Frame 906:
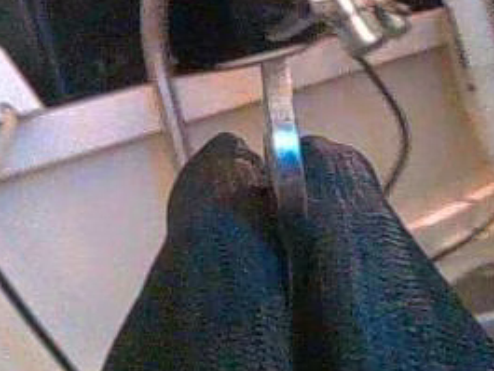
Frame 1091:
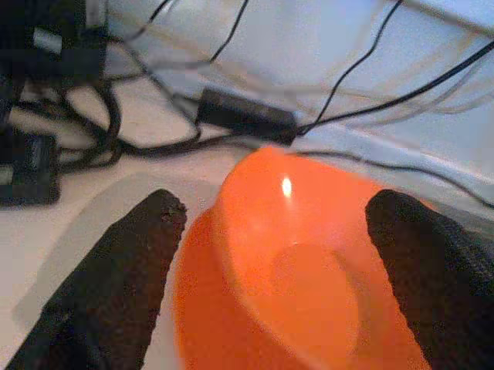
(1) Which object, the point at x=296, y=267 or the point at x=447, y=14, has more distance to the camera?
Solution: point at x=447, y=14
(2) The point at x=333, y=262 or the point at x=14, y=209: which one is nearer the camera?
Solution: point at x=14, y=209
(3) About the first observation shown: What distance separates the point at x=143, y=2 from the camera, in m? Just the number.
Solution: 0.486
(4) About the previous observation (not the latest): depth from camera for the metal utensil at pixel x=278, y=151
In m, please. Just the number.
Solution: 0.081
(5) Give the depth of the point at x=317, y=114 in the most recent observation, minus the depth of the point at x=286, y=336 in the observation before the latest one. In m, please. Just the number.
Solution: 0.357
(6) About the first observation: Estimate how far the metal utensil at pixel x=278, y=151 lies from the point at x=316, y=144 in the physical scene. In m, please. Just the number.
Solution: 0.011
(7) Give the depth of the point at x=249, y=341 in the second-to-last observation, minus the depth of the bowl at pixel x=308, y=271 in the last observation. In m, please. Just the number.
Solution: -0.177
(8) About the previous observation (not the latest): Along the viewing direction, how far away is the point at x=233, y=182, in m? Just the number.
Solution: 0.085
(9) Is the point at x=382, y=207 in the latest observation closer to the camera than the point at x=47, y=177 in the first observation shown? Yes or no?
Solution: Yes.
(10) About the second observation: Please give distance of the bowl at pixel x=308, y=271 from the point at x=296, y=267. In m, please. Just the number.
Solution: 0.010
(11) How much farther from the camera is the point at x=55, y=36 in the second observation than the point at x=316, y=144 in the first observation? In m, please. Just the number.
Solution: 0.217
